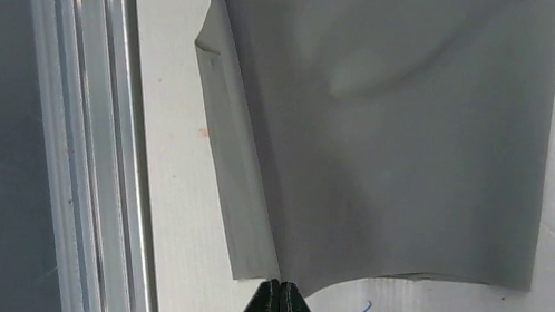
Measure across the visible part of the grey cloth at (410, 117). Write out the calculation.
Actual size: about 16.6 cm
Edges: (207, 117), (551, 117)
Apparent size = 551 - 207 = 344 px
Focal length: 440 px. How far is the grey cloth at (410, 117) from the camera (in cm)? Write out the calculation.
Distance = focal length * actual size / apparent size = 440 * 16.6 / 344 = 21.2 cm
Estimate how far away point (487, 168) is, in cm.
18.3
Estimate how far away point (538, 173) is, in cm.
17.1
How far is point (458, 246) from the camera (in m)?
0.190
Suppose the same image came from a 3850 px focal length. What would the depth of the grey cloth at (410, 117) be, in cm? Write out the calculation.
Distance = focal length * actual size / apparent size = 3850 * 16.6 / 344 = 185.8 cm
